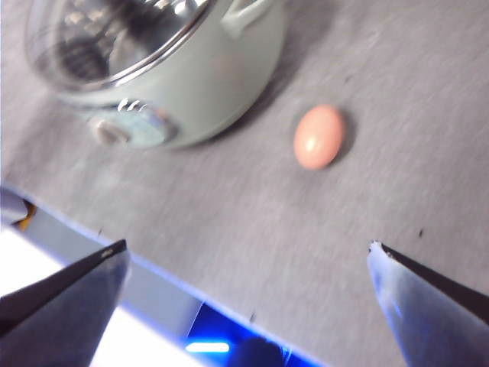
[request] With x increasing rightward, is the step dx from the egg at pixel (320, 137) to the image centre positive?
[a] yes
[b] no
[reply] b
[request] Moving the egg at pixel (320, 137) the greatest distance sideways to touch a side border, which border, left or right, would it touch?
[a] left
[b] right
[reply] a
